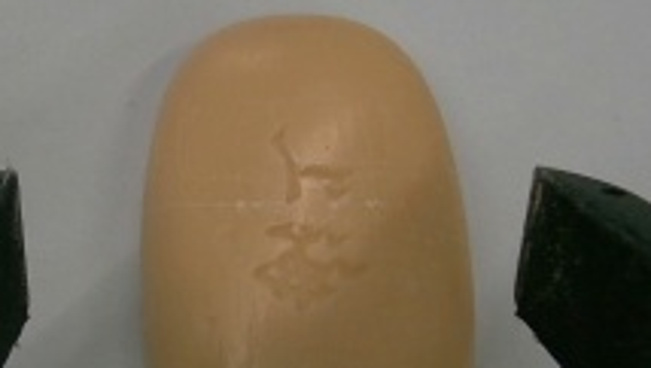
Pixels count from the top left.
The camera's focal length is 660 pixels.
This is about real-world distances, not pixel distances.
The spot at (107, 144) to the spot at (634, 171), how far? 4.3 inches
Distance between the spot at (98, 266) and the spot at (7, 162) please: 1.2 inches
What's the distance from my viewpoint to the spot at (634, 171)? 5.8 inches
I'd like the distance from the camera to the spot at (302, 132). 4.5 inches
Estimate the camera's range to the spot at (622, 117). 6.0 inches
